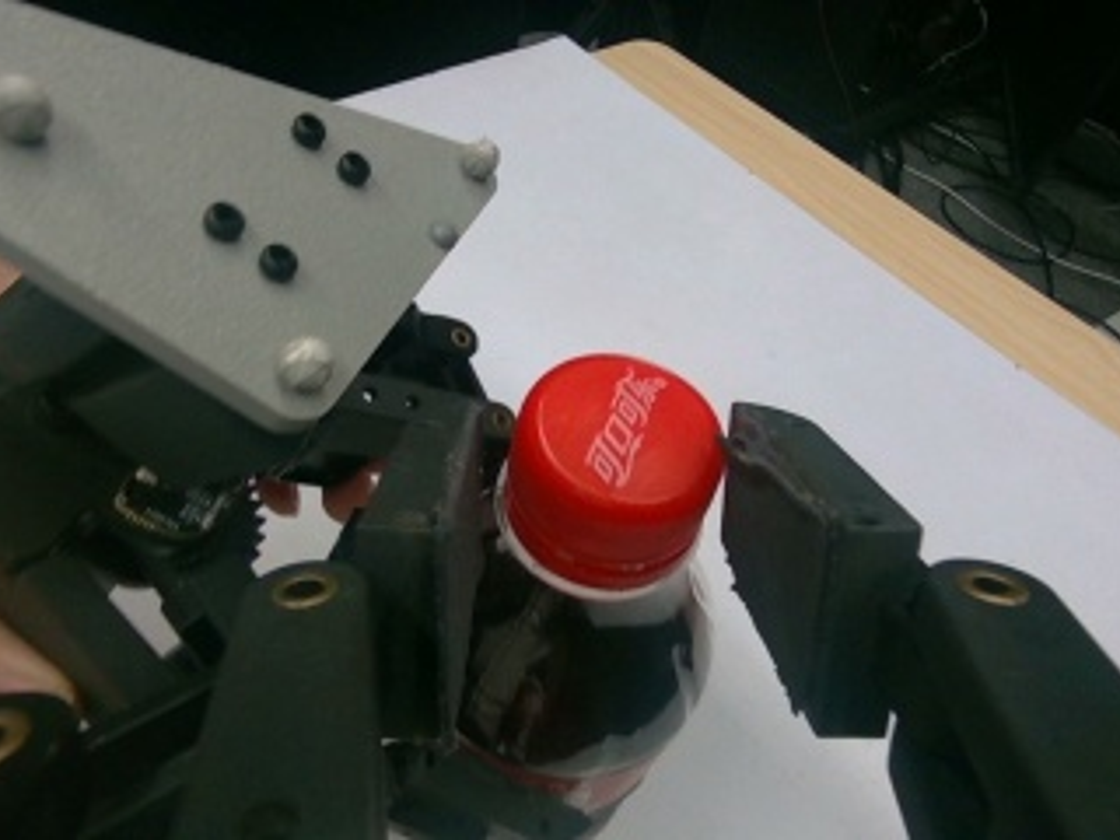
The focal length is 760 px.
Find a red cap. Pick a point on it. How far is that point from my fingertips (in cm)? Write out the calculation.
Where the fingertips would meet: pixel (597, 463), depth ~ 11.2 cm
Red cap: pixel (610, 463), depth ~ 10.3 cm
Ahead = object depth - fingertip depth = 10.3 - 11.2 = -0.9 cm
Right of the fingertips ~ 0.1 cm
Down from the fingertips ~ 0.0 cm
Total distance = sqrt(ahead**2 + right**2 + down**2) = sqrt((-0.9)**2 + 0.1**2 + 0.0**2) = 0.9 cm
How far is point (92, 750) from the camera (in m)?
0.07
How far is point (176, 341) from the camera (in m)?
0.06
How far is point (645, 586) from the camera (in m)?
0.11
